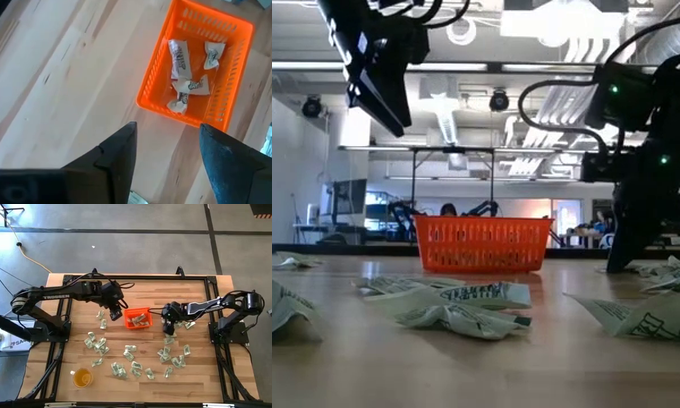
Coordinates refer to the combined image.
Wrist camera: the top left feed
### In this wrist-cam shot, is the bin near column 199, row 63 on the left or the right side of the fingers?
Right, as far as I can tell.

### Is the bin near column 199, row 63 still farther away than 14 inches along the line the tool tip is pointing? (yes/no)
No.

